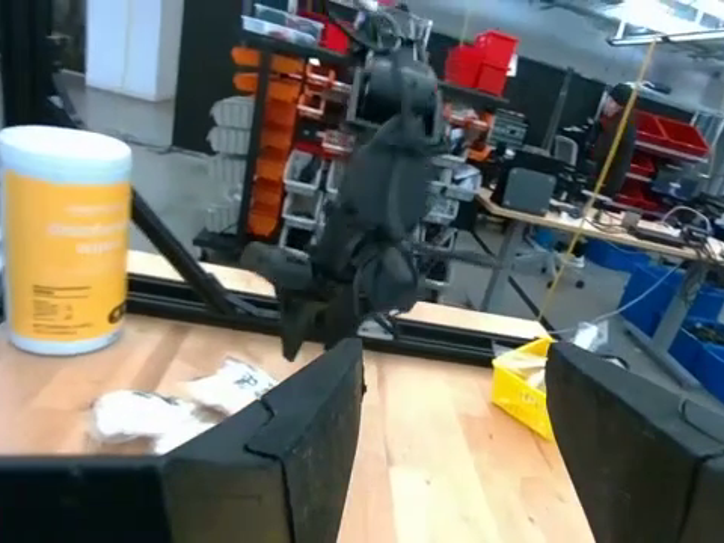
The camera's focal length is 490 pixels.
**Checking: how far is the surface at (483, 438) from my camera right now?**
Somewhere near 53.9 centimeters.

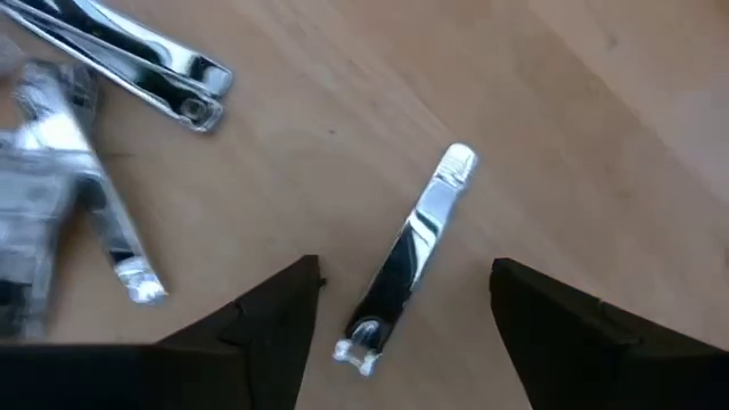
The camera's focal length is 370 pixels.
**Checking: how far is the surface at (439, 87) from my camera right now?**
Somewhere near 11.8 centimeters.

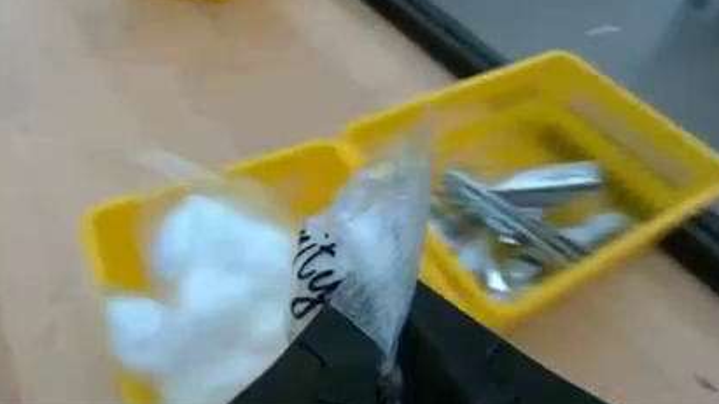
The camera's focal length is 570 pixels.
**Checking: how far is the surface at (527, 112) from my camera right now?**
Somewhere near 32.8 centimeters.

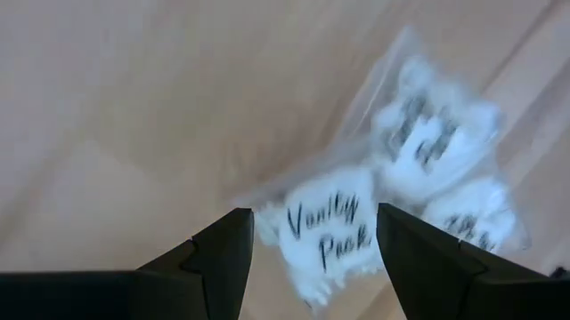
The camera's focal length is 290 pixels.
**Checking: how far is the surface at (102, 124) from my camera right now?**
Somewhere near 15.0 centimeters.

